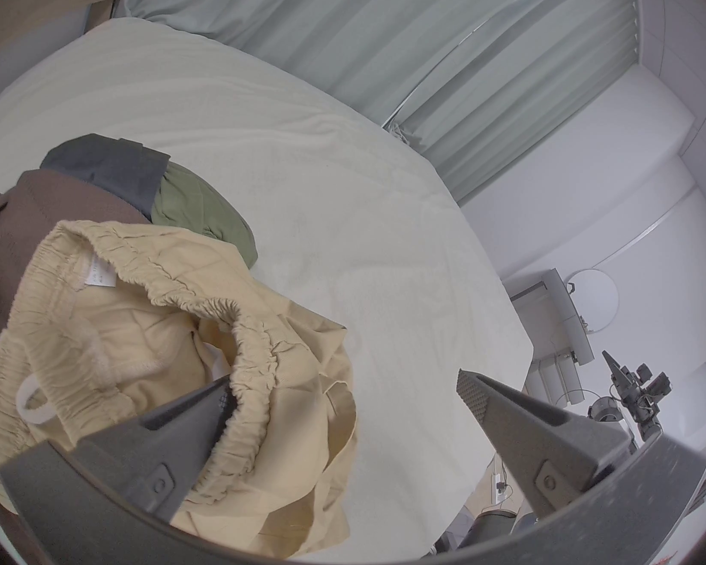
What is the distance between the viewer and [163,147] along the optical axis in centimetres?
21.2

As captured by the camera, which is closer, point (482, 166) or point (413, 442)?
point (413, 442)

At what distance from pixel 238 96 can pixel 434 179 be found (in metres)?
1.146

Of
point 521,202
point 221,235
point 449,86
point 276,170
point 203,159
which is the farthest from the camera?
point 521,202

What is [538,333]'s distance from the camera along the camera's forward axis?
209.5cm

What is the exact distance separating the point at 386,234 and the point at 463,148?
5.053 feet

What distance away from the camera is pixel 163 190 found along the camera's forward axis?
166 mm

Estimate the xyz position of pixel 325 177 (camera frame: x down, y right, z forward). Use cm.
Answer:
(-21.9, -5.7, 43.4)

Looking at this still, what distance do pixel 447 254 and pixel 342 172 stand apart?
1.362ft

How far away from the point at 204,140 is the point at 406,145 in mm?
1361

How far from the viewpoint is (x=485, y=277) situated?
89.7cm

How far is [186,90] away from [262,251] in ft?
1.319

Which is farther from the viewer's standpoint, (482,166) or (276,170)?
(482,166)

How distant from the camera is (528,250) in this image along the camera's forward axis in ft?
6.034

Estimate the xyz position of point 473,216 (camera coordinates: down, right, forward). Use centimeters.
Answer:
(-66.5, 124.1, 206.1)

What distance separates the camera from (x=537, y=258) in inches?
72.04

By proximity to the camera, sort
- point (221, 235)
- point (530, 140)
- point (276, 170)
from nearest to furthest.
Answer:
point (221, 235), point (276, 170), point (530, 140)

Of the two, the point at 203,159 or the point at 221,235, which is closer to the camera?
the point at 221,235

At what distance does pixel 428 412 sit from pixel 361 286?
0.766 feet

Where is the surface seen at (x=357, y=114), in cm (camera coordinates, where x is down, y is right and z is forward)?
(-84.2, 2.6, 94.1)

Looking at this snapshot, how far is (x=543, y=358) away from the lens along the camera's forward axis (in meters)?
1.987

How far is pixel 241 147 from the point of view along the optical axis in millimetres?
313

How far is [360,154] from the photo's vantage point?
63.7 cm
